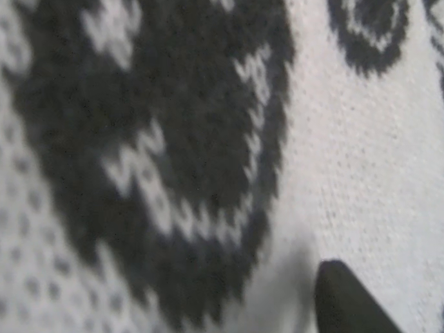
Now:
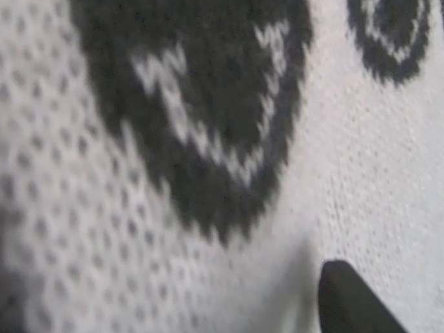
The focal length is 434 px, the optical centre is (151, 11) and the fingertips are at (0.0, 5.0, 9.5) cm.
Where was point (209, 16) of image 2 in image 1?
[185, 71]
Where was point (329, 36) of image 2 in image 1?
[311, 46]
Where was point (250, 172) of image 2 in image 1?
[240, 227]
